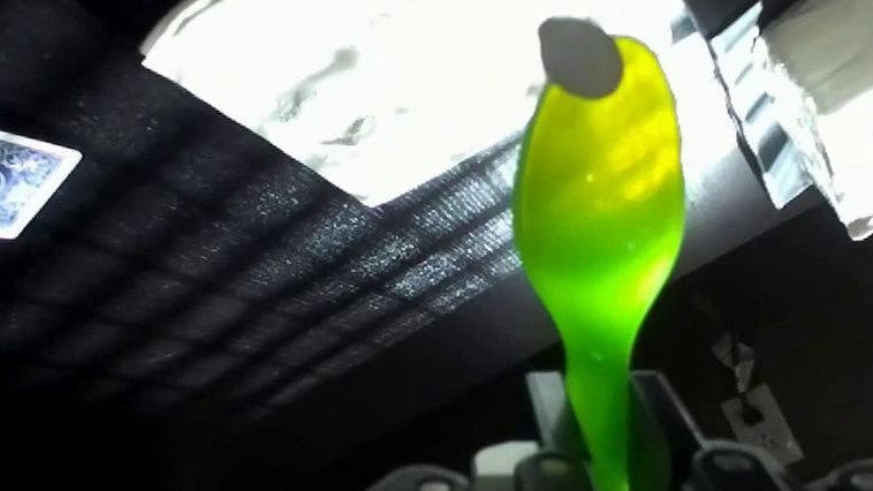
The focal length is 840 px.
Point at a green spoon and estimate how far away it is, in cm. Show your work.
Position in the image: (597, 191)
Edge pixels: (522, 262), (662, 285)
Size in the image = √((662 - 522)² + (285 - 262)²) = 142 px
Real size ≈ 2.6 cm
Distance = focal length × real size / size in the image = 840 × 2.6 / 142 = 15.4 cm
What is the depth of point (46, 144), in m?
0.32
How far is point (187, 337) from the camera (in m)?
0.50
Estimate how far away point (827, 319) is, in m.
0.94
